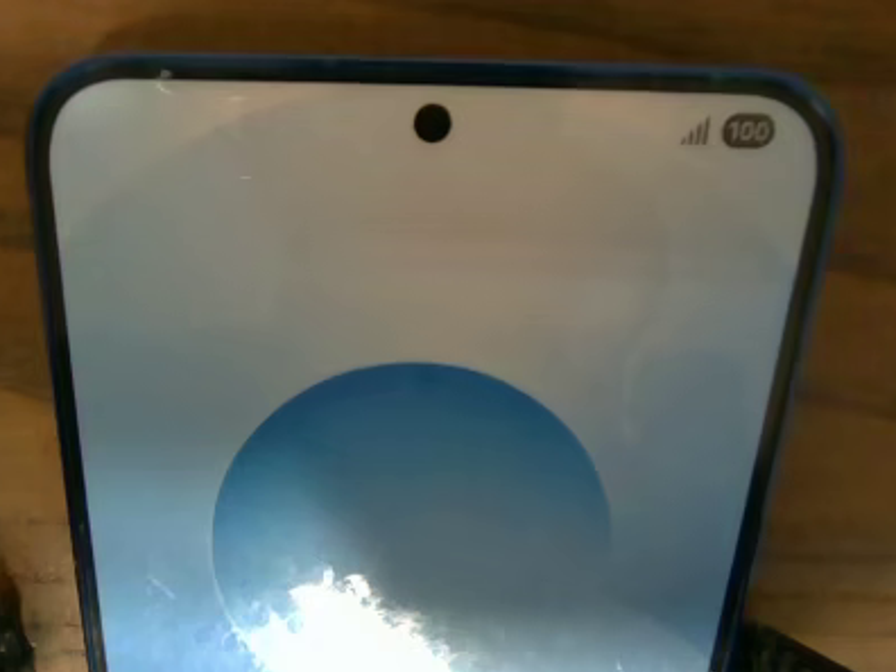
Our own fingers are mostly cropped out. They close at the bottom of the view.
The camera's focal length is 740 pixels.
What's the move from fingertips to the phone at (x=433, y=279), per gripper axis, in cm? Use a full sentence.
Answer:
Your fingertips get to the phone at (x=433, y=279) if you move the hand 0.7 centimeters right, 5.3 centimeters up and 0.5 centimeters back.
